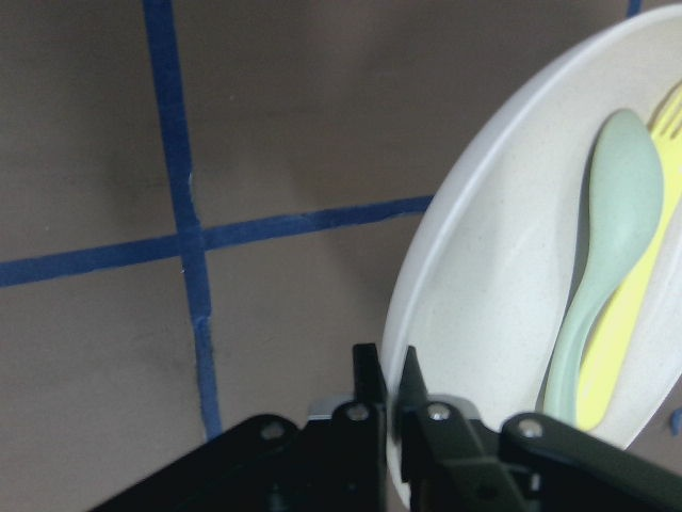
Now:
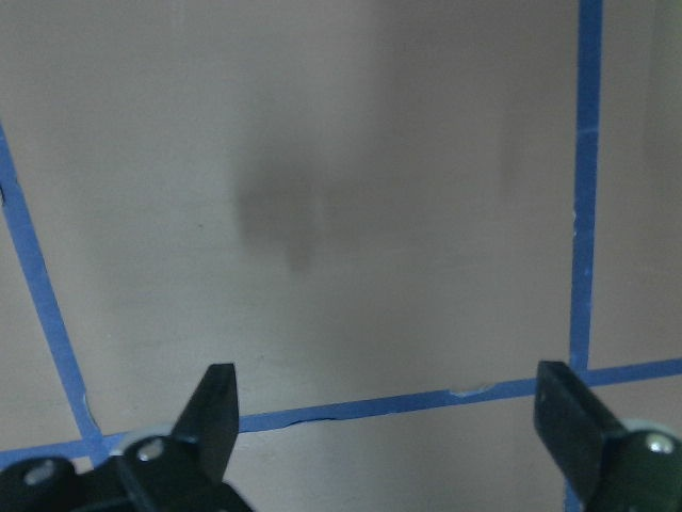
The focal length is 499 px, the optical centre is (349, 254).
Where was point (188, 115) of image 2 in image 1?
out of view
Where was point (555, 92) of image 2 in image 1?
out of view
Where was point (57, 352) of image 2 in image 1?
[163, 121]
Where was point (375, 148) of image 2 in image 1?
out of view
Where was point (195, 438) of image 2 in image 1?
on the gripper
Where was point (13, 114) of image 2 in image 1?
out of view
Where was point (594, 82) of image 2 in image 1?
out of view
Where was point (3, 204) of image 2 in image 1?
out of view
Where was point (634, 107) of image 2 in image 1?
out of view
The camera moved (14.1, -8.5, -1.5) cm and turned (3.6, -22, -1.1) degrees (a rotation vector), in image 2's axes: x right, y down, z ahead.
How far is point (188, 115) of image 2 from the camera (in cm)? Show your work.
In image 1: out of view, so can't triangulate
Estimated depth ~ 20.0 cm
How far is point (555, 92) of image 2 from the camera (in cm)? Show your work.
In image 1: out of view, so can't triangulate
Estimated depth ~ 20.5 cm
